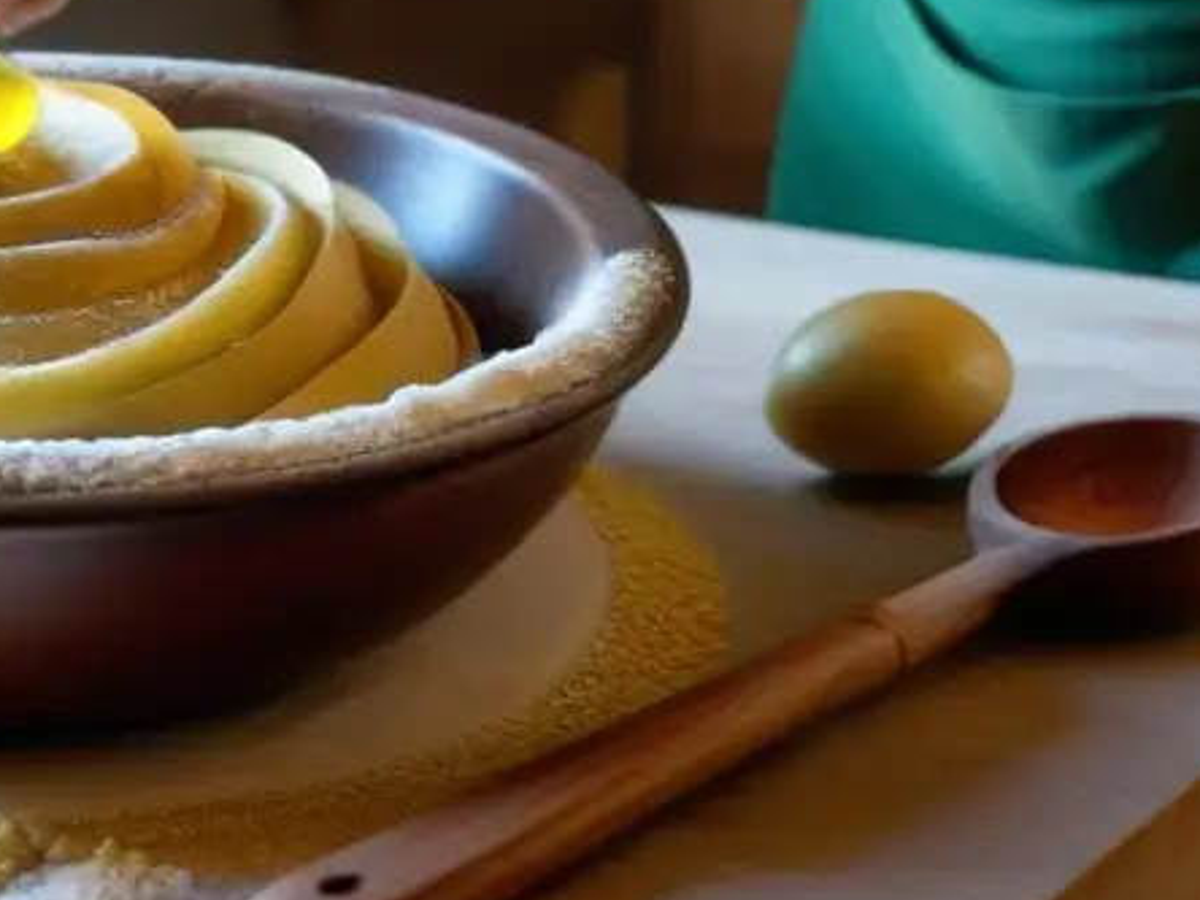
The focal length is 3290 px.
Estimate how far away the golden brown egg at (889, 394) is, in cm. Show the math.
Opposite edges: (767, 384), (1014, 384)
Actual size: about 7.7 cm
Size in the image = 1014 - 767 = 247 px
Depth = focal length * actual size / size in the image = 3290 * 7.7 / 247 = 102.6 cm
